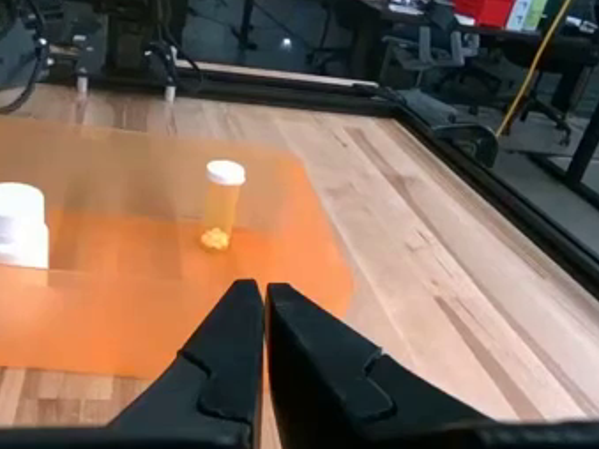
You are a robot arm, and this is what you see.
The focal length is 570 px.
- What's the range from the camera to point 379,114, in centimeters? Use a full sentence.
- Along the camera's viewing axis, point 379,114 is 82.3 centimeters out.
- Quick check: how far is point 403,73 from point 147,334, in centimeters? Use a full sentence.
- The segment joining point 403,73 and point 147,334 has a length of 343.7 centimeters.
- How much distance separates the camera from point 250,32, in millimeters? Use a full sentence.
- Looking through the camera, point 250,32 is about 3688 millimeters away.
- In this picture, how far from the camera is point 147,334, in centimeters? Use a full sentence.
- Point 147,334 appears at a camera distance of 27.6 centimeters.
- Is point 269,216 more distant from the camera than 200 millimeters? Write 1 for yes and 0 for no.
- 1
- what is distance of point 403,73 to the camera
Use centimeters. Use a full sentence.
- Point 403,73 has a depth from the camera of 350.5 centimeters.
